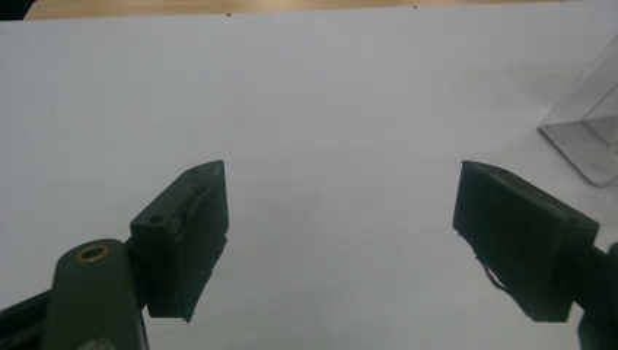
Checking pixel x=143, y=66 against pixel x=118, y=149, the farther from the camera turns out to be pixel x=143, y=66.
Measured in 3D, the distance from pixel x=41, y=245 to pixel x=432, y=247 is 19.9 cm.
Measured from the camera, the closer of pixel x=41, y=245 and pixel x=532, y=117 is pixel x=41, y=245.
Of pixel x=341, y=113 and pixel x=283, y=164, the one with the larger depth is pixel x=341, y=113.
Pixel x=432, y=247 is at a depth of 17.1 cm.
In the real scene, pixel x=341, y=113 and pixel x=532, y=117 are separated by 15.3 cm, point to point.
Pixel x=283, y=164 and pixel x=143, y=66 are 14.7 cm apart.
